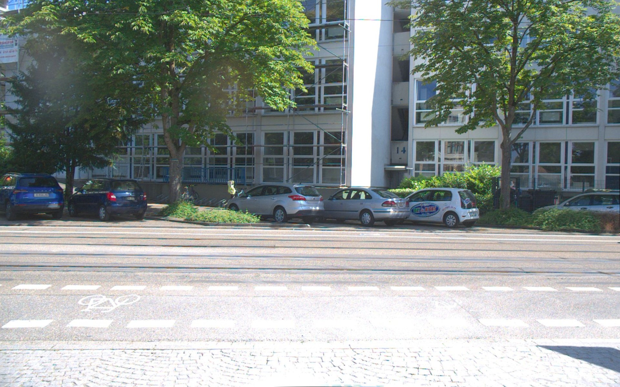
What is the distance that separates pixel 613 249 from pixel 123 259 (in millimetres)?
11916

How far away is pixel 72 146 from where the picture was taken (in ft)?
76.2

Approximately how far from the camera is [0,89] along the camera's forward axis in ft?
118

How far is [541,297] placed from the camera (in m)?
7.64

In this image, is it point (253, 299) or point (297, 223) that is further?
point (297, 223)

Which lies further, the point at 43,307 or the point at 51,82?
the point at 51,82

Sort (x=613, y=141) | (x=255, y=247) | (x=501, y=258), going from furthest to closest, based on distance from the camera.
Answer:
(x=613, y=141)
(x=255, y=247)
(x=501, y=258)

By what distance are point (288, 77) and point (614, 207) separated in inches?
561

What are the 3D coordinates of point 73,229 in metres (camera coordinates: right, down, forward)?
(-7.50, 1.16, 16.20)

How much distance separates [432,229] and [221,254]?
9980 mm

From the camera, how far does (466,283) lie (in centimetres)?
848

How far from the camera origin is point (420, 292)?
7.75m

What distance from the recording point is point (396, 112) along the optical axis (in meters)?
36.7

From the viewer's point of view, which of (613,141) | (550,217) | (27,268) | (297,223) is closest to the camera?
(27,268)

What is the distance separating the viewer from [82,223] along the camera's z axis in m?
18.3

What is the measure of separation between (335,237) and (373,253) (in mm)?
3382

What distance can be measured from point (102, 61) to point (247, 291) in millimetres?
12180

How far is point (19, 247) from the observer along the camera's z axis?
455 inches

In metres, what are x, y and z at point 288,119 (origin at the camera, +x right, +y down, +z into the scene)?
(-1.47, -3.76, 28.88)

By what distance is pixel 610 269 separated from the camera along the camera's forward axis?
33.2 ft

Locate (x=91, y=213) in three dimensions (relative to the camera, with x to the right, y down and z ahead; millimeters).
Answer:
(-8300, 836, 19372)

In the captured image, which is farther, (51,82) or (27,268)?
(51,82)

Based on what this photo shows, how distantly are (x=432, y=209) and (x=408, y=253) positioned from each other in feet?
29.2
